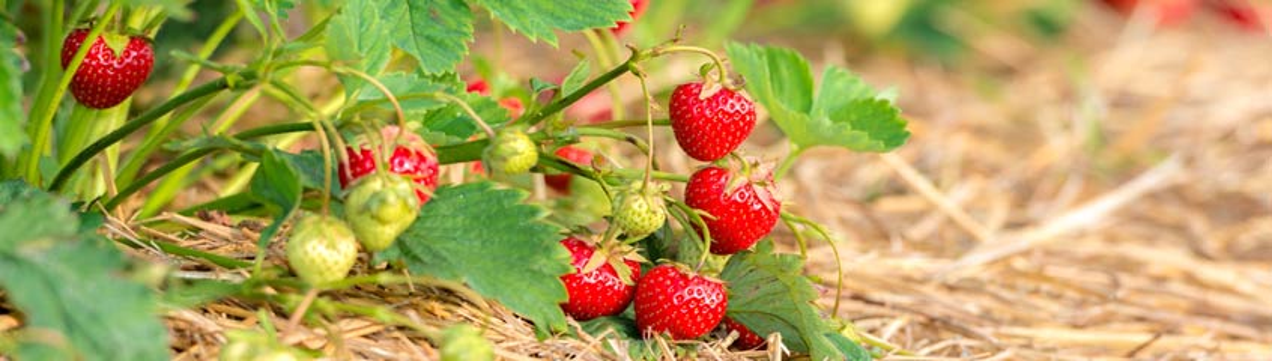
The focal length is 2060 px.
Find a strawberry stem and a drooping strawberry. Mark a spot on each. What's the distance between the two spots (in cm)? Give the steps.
Strawberry stem: pixel (197, 157), depth ≈ 69.6 cm
Drooping strawberry: pixel (396, 164), depth ≈ 65.9 cm
Gap in the image plane ≈ 7.1 cm
Depth gap = 69.6 - 65.9 = 3.7 cm
Distance = √(gap in the image plane² + depth gap²) = √(7.1² + 3.7²) = 8.0 cm
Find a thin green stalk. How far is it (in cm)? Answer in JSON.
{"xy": [146, 121], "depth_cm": 69.3}
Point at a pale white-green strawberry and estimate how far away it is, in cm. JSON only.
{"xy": [381, 209], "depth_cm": 62.8}
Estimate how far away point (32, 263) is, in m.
0.582
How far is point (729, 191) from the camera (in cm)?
71.6
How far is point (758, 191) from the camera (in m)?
0.720
